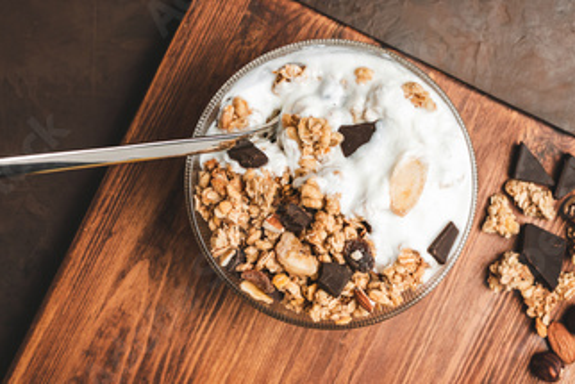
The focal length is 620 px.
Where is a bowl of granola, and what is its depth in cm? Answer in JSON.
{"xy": [333, 186], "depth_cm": 27.0}
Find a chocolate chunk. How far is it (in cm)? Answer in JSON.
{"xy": [543, 254], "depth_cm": 34.3}
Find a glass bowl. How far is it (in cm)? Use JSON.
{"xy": [281, 308], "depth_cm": 30.0}
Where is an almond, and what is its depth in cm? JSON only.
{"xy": [408, 184], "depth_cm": 26.8}
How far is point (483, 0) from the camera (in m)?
0.413
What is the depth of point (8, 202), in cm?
40.8
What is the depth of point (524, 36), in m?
0.411
